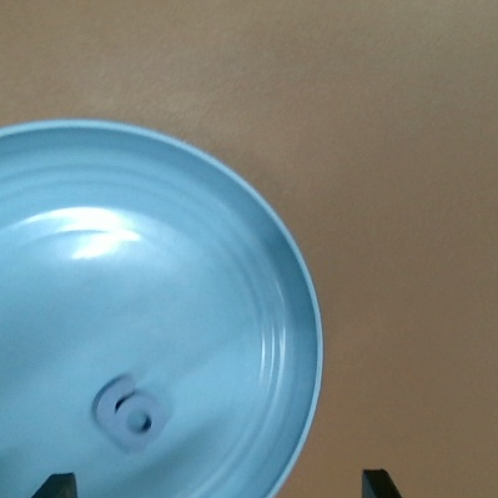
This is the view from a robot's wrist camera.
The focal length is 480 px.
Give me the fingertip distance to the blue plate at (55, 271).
11 cm
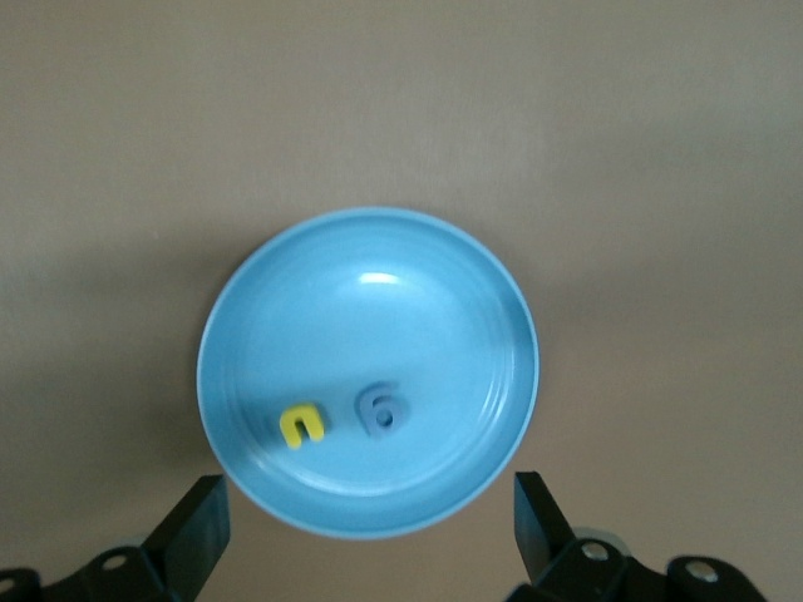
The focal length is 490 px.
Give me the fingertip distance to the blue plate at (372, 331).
14 cm
